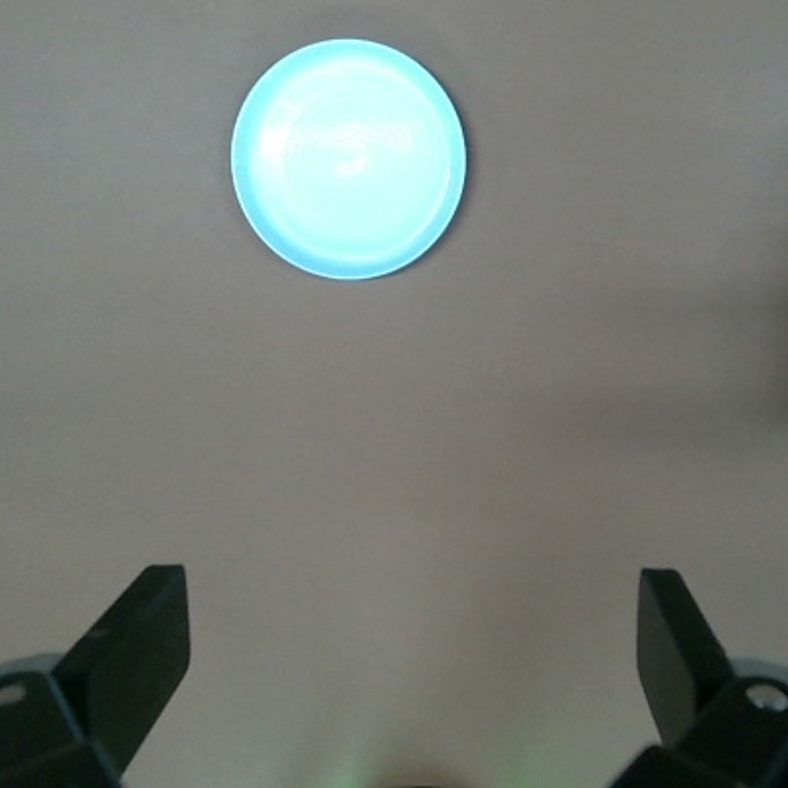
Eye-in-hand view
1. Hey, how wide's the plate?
Somewhere near 7.2 inches.
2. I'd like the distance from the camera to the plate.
23.9 inches.
